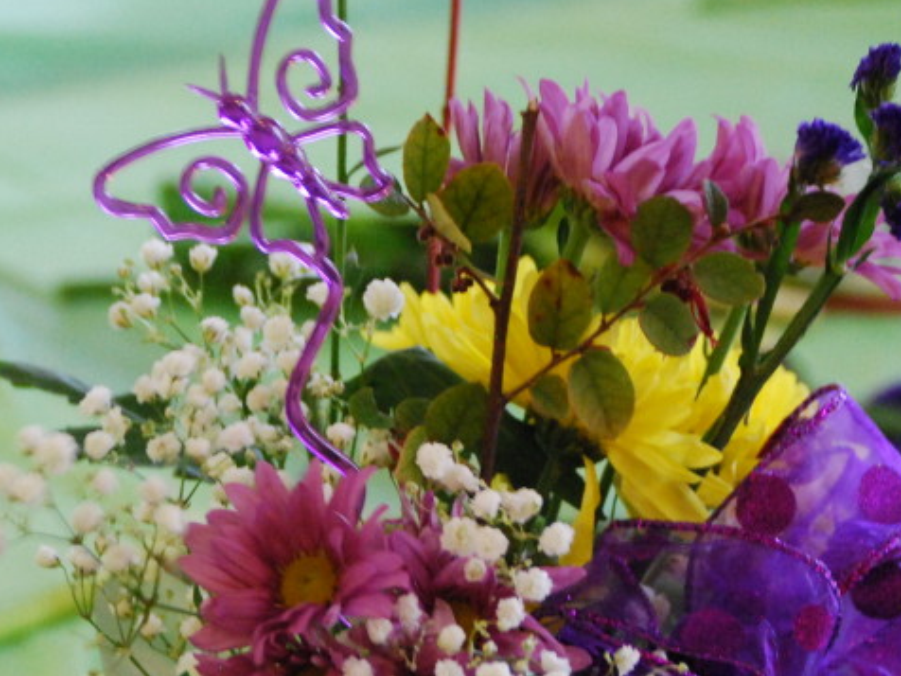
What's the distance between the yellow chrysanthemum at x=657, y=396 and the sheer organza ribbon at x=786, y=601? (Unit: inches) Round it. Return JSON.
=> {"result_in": 2}
